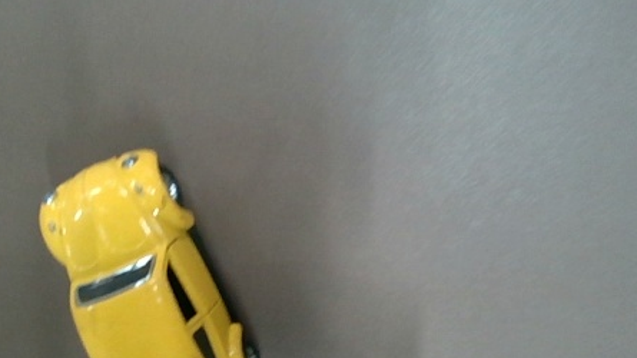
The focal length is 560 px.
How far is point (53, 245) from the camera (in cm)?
18.7
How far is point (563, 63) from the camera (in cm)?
17.7
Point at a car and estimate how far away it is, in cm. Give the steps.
Position in the image: (146, 302)
Edge pixels: (79, 335), (211, 275)
Apparent size = sqrt((211 - 79)^2 + (335 - 275)^2) = 145 px
True size ≈ 4.7 cm
Depth = focal length * true size / apparent size = 560 * 4.7 / 145 = 18.2 cm
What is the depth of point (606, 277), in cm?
19.1
